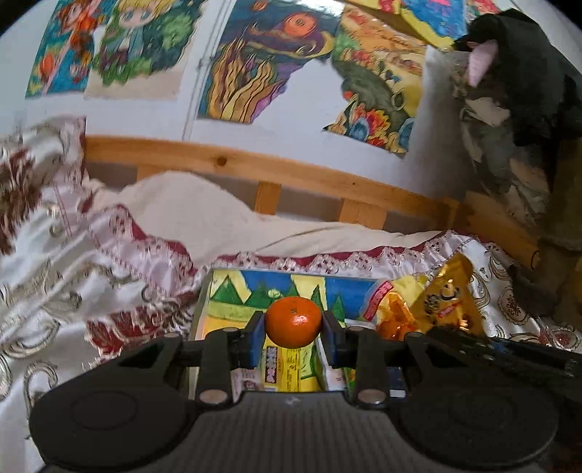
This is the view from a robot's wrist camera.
Depth to the point seen at x=199, y=309, please. Roughly is fine.

308 mm

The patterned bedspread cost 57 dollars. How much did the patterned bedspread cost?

The patterned bedspread cost 57 dollars.

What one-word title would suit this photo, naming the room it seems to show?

Bedroom

From where this photo was taken, how far away is the point seen at x=395, y=313? Roughly is fine.

312 mm

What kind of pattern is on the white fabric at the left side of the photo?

Dark red swirling, floral-like pattern

how far is it the cream blanket seen at x=204, y=211 to the wooden bed rail seen at x=291, y=171
Roughly is fine.

199 mm

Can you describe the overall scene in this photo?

A black gripper is in the foreground, with a round orange object near the middle and a group of colourful items behind it. Beyond that is patterned and cream bedding against a wooden rail. Brightly coloured pictures hang on the pale wall, and a dark pile of what looks like fabric sits at the right.

